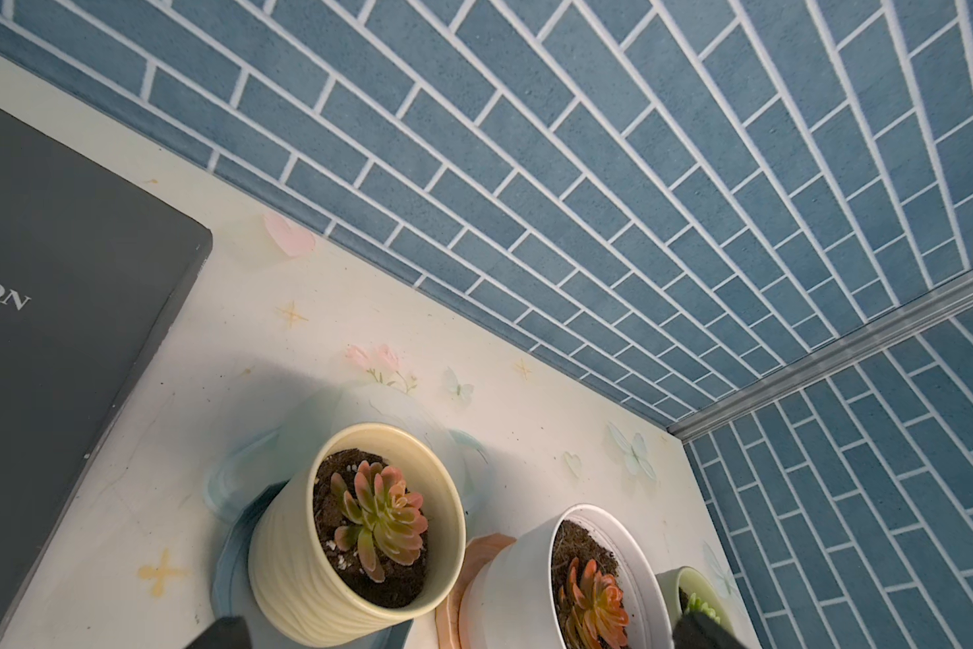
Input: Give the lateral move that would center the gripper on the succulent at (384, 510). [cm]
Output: My estimate is 4.5 centimeters to the left.
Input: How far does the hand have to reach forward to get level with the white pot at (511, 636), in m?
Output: About 0.119 meters along the axis.
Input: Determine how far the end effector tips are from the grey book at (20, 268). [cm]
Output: Around 31.6 centimeters to the grey book at (20, 268).
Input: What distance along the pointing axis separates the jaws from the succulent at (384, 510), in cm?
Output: 12.8 centimeters or so.
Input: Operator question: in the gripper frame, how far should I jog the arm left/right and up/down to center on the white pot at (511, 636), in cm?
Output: Move 3.2 centimeters to the right and 18.9 centimeters down.
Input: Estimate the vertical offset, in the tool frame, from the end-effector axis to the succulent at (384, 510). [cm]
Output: The TCP, moving up or down in gripper coordinates to center on the succulent at (384, 510), needs to go 9.6 centimeters down.
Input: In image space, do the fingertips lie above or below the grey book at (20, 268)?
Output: In the picture, the fingertips are below the grey book at (20, 268).
